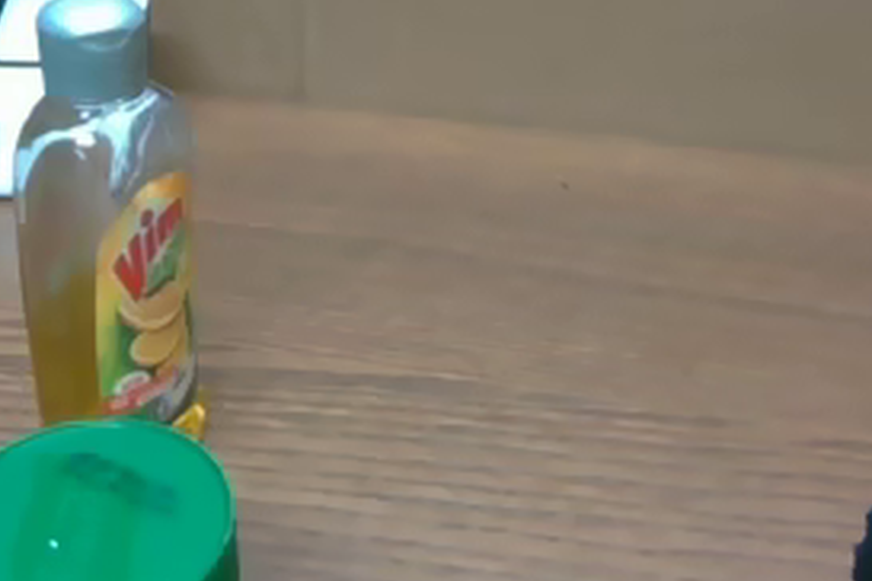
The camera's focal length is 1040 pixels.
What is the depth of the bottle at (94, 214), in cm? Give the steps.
Real size ≈ 5.1 cm
Edge pixels: (18, 218), (191, 211)
Size in the image = √((191 − 18)² + (218 − 211)²) = 173 px
Depth = focal length × real size / size in the image = 1040 × 5.1 / 173 = 30.7 cm
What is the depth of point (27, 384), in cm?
39.7
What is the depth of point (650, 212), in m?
0.543
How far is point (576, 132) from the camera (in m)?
0.631
